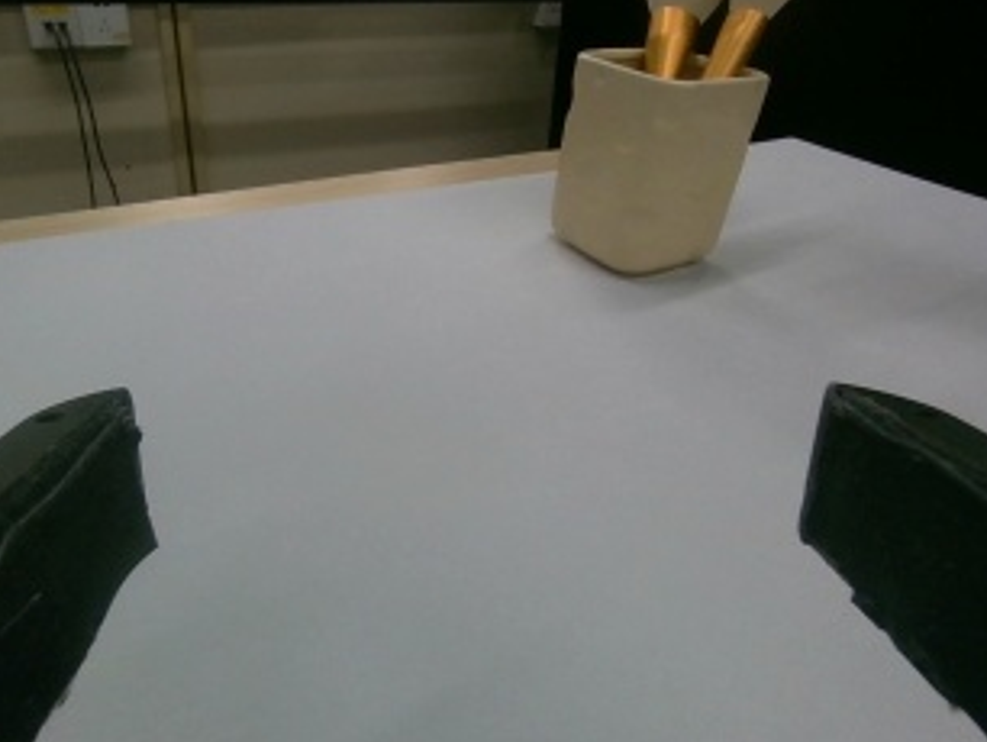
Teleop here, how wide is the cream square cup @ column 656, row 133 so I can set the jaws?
4 in

